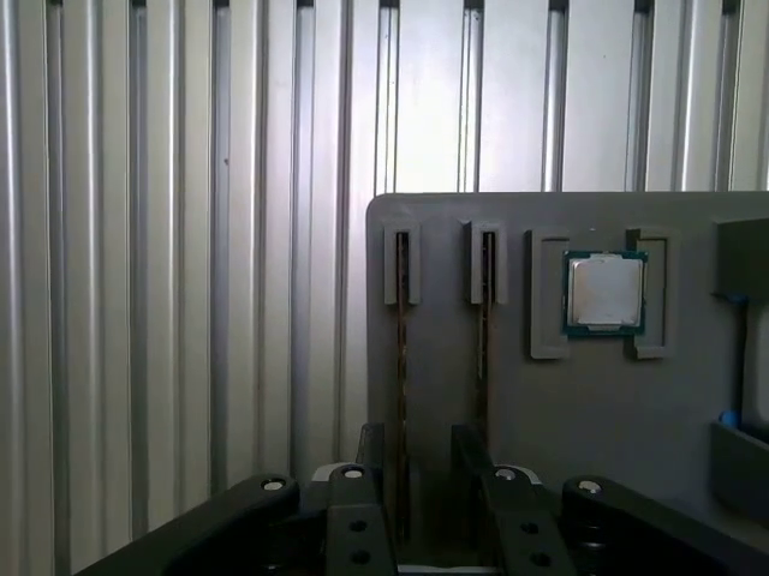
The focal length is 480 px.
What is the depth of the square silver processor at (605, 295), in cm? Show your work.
Actual span ≈ 3.3 cm
Endpoints: (605, 253), (605, 329)
Span in pixels = 329 - 253 = 76 px
Depth = focal length · actual span / span in pixels = 480 · 3.3 / 76 = 20.8 cm
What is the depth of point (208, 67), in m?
0.222
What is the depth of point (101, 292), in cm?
22.8
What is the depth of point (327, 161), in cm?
22.2
